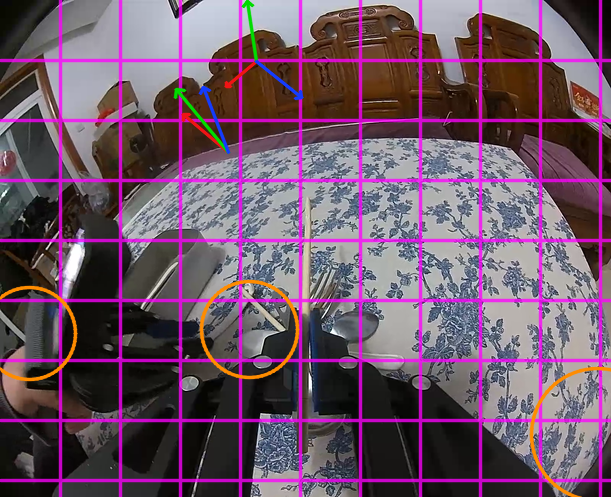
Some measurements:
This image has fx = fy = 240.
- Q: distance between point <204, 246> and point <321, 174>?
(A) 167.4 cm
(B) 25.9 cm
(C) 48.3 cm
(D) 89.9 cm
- (B)
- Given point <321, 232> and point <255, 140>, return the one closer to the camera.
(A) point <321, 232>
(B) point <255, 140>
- (A)
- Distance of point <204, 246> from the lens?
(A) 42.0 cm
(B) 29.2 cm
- (B)
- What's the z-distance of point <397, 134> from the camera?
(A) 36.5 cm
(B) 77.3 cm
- (B)
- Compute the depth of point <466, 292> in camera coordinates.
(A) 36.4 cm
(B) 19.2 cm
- (B)
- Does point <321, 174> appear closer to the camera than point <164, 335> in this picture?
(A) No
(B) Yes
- (A)
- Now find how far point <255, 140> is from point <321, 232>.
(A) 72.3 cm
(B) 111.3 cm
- (B)
